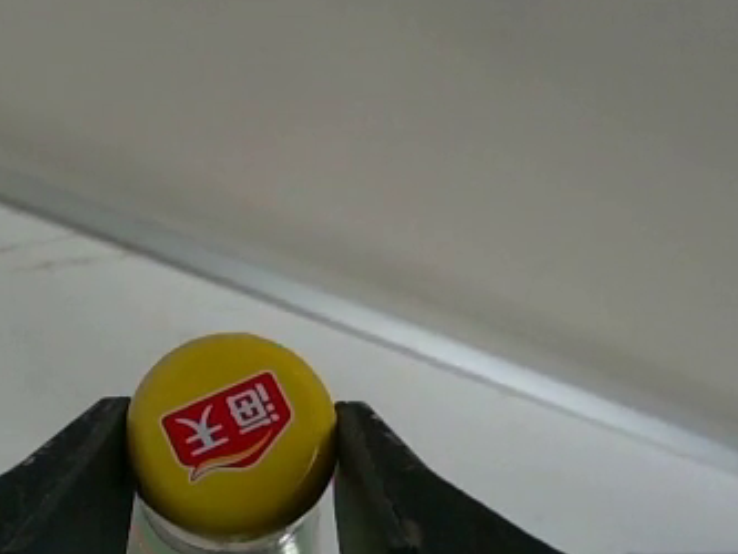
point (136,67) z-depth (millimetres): 468
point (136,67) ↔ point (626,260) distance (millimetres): 296
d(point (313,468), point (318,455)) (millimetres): 2
